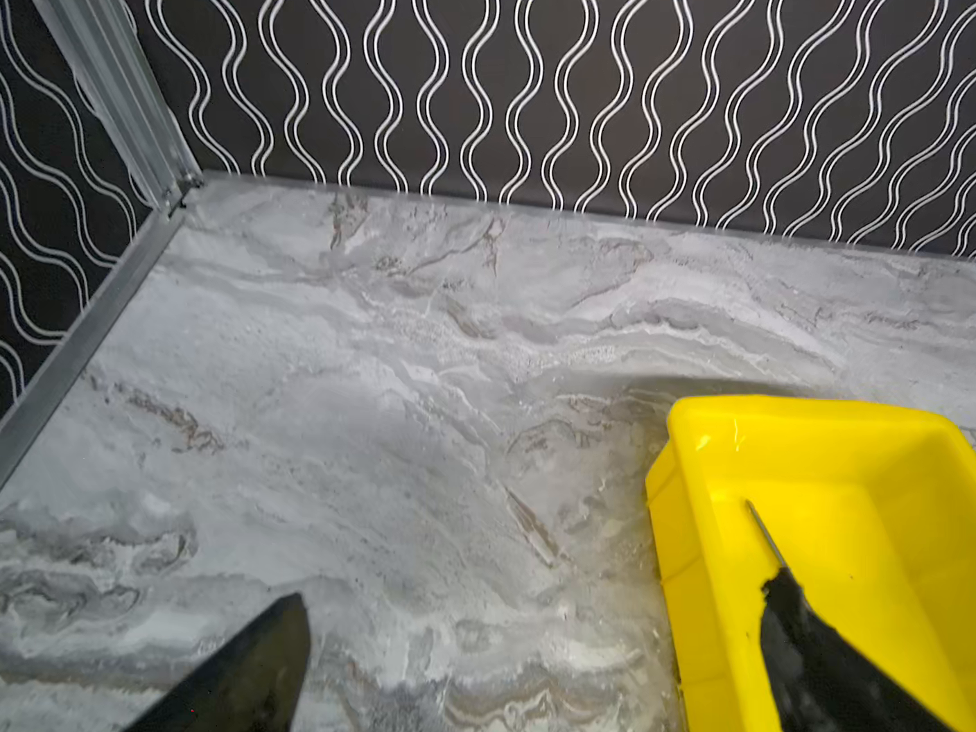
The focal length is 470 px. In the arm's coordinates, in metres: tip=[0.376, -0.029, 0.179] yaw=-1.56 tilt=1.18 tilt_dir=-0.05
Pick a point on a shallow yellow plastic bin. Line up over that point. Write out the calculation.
Shallow yellow plastic bin: pixel (865, 482)
Where the gripper would land: (493, 724)
Error right in the picture ≈ 0.247 m
Error up in the picture ≈ 0.127 m
Picture right, in the arm's axes = (cos(yaw), sin(yaw)) = (cos(-1.56), sin(-1.56)) = (0.011, -1.000)
Picture up, in the arm's axes = (-sin(yaw), cos(yaw)) = (1.000, 0.011)
Move = error right * picture right + error up * picture up = 0.247 * (0.011, -1.000) + 0.127 * (1.000, 0.011) = (0.130, -0.246) m
Target = tip + move = (0.376, -0.029) + (0.130, -0.246) = (0.506, -0.275) m
Length of the move = sqrt(0.130^2 + (-0.246)^2) = 0.278 m
Lined up before moving (within 0.02 m)? 0.278 >= 0.02, so no
